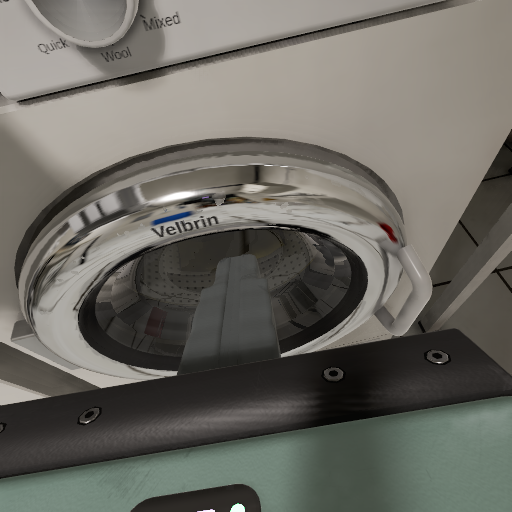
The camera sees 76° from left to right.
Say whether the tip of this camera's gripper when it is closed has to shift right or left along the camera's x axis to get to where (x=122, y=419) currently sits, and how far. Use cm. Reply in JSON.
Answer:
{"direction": "left", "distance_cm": 1.8}

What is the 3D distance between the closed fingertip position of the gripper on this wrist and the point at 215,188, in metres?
0.082

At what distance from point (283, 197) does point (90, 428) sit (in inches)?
8.21

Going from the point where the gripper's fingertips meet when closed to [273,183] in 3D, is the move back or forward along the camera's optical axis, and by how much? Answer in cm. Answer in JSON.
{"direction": "forward", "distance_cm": 6.1}

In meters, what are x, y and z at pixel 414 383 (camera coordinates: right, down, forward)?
(0.029, 0.023, 0.060)

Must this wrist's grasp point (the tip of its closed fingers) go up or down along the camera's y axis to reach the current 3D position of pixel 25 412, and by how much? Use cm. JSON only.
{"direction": "down", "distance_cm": 2.3}

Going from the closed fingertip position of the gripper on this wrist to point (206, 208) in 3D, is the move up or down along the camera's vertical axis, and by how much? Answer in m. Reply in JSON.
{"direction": "up", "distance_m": 0.046}

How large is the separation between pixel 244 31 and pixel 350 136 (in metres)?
0.120

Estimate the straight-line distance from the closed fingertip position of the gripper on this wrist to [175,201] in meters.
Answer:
0.087

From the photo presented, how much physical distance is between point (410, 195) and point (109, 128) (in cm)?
29.0

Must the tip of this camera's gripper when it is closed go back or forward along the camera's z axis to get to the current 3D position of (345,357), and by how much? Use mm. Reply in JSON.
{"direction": "back", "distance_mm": 115}

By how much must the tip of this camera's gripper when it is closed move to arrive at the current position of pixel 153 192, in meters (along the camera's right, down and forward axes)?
(-0.065, -0.057, 0.051)

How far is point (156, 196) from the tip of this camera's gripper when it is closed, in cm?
9.7

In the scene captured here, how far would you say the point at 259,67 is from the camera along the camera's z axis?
213 mm

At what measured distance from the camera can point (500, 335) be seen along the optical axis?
78.1 centimetres

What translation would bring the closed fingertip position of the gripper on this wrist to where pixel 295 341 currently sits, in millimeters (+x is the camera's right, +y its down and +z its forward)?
(73, 128, 349)

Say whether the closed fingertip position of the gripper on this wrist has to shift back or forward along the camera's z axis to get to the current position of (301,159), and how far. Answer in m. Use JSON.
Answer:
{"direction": "forward", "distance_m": 0.077}

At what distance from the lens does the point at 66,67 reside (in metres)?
0.188

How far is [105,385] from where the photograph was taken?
62.0 cm

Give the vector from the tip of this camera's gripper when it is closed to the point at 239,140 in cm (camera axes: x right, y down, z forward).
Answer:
(-0.5, -10.3, 7.7)
